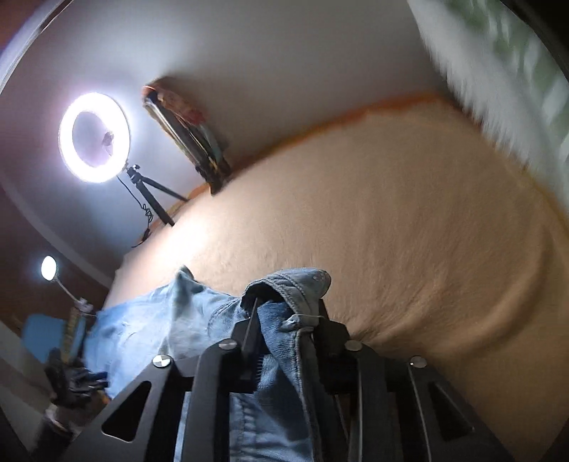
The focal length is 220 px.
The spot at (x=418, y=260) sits 15.5cm from the camera.
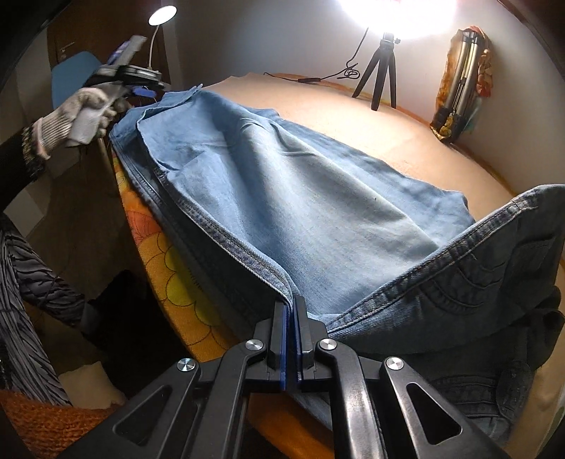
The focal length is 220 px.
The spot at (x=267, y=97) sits 39.7cm from the camera.
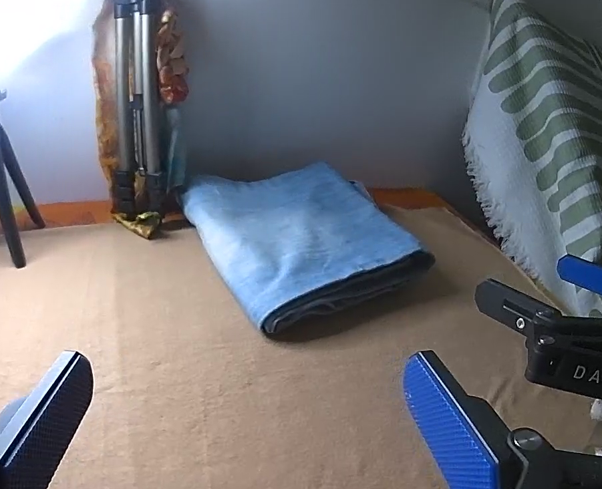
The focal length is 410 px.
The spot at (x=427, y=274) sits 47.9cm from the camera.
